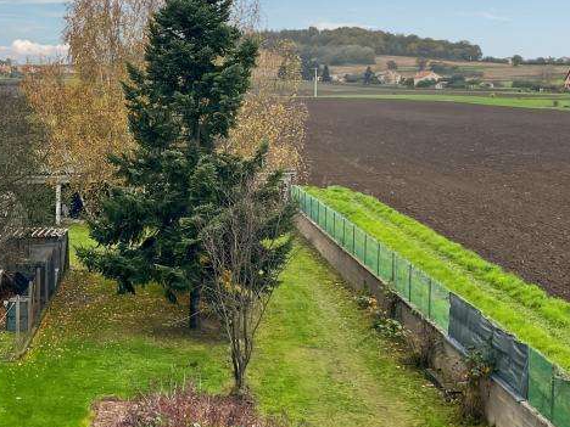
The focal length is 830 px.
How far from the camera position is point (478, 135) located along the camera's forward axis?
82.6 m

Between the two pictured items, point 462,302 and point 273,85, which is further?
point 273,85

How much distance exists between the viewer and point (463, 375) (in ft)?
62.8

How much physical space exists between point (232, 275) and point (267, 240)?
4.28m

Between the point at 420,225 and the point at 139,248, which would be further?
the point at 420,225

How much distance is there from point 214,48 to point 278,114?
607 inches

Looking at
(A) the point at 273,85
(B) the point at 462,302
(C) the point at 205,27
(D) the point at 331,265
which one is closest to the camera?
(B) the point at 462,302

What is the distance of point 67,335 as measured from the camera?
2328 centimetres

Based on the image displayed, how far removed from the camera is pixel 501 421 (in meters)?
17.4

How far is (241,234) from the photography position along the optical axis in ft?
66.0

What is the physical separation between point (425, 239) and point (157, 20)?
1691 centimetres

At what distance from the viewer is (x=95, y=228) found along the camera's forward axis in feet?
79.0

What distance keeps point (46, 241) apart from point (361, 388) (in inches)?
505

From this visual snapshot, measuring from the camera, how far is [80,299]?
89.2ft

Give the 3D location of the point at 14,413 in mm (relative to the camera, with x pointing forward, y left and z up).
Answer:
(17480, 5815, -4294)

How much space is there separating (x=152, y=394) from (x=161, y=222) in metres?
7.22

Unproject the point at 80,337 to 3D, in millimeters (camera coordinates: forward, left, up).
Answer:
(23106, 5755, -3504)

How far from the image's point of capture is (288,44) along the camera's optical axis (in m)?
43.1

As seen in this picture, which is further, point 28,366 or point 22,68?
point 22,68

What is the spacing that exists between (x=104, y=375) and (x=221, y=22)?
10.2m

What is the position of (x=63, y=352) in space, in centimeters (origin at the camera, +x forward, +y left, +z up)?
(2172, 587, -369)

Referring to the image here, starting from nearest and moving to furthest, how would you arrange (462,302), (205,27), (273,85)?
1. (462,302)
2. (205,27)
3. (273,85)

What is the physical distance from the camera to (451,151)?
228 feet
